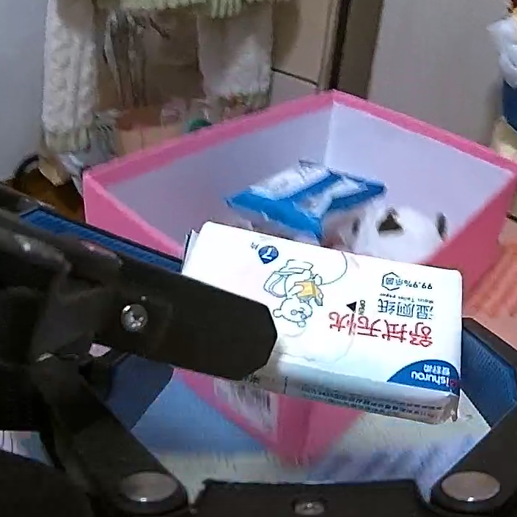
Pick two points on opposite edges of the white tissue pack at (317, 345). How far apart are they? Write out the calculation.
Actual span ≈ 3.8 cm
Endpoints: (307, 397), (336, 250)
Span in the image = √((336 - 307)² + (397 - 250)²) = 150 px
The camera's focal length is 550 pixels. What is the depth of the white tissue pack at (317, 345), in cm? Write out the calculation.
Depth = focal length · actual span / span in the image = 550 · 3.8 / 150 = 13.9 cm
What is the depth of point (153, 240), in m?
0.296
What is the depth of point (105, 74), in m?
1.489
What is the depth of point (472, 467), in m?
0.060
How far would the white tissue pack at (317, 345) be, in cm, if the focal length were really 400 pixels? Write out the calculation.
Depth = focal length · actual span / span in the image = 400 · 3.8 / 150 = 10.1 cm
